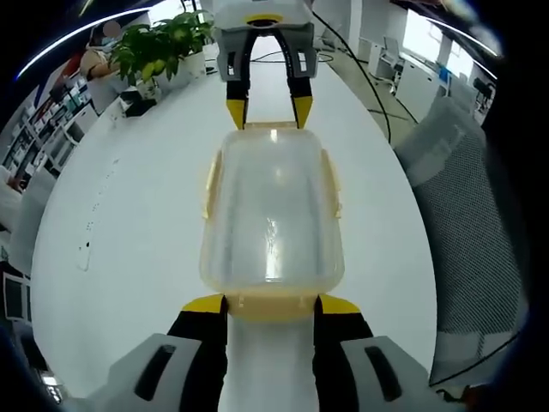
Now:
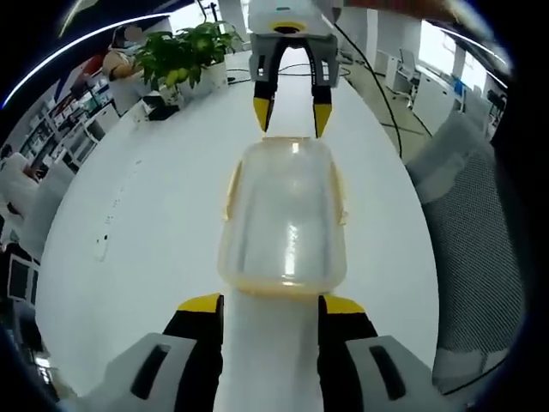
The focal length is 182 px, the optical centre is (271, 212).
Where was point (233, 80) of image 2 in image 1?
[212, 70]
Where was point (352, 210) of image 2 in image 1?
[342, 200]
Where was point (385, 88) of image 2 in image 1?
[369, 75]
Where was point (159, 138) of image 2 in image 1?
[136, 134]
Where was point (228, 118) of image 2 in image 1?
[207, 108]
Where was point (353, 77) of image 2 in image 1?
[336, 64]
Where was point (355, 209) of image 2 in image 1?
[345, 199]
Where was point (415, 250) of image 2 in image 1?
[409, 239]
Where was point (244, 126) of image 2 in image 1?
[224, 116]
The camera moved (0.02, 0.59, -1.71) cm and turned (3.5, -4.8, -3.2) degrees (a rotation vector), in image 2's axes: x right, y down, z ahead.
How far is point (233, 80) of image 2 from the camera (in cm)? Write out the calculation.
Match in image 1: (212, 70)
Lens distortion: too large to triangulate
Depth ≈ 58.2 cm
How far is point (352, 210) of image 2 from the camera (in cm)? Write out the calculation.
Match in image 1: (342, 200)
Lens distortion: too large to triangulate
Depth ≈ 23.6 cm
